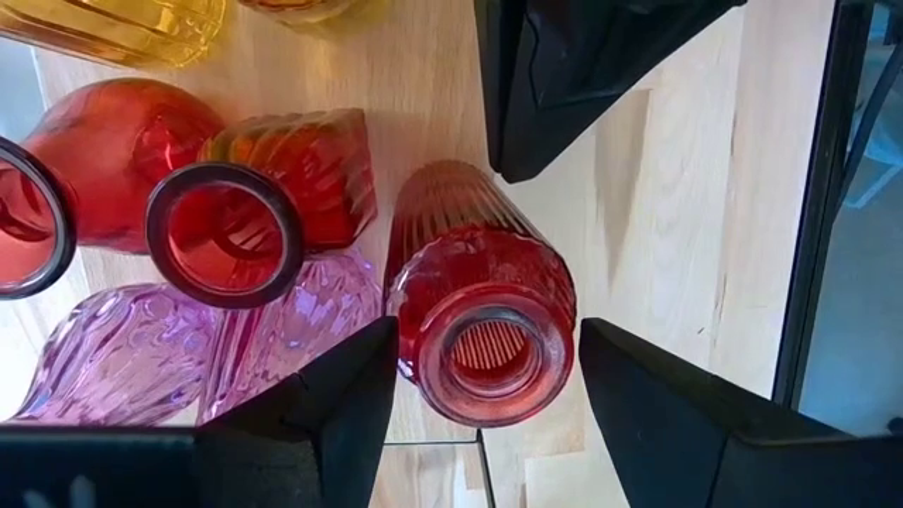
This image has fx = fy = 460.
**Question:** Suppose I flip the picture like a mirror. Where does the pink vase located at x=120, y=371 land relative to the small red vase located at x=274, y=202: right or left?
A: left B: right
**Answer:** B: right

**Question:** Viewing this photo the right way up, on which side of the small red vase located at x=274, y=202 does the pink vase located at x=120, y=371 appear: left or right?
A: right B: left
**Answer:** B: left

